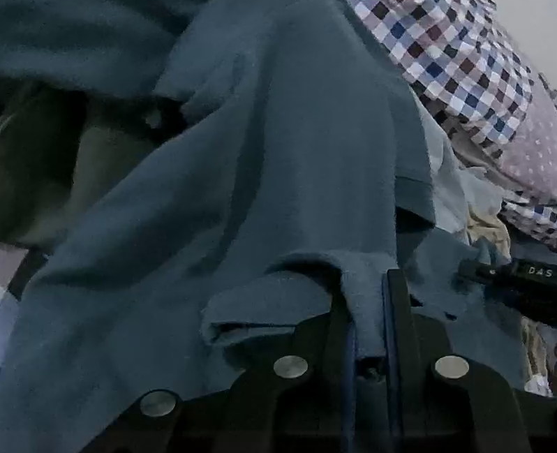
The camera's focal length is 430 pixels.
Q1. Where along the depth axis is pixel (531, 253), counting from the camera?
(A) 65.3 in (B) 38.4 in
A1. B

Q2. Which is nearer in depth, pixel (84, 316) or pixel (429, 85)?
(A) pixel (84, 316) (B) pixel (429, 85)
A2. A

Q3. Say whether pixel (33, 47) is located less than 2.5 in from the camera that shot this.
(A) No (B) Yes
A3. A

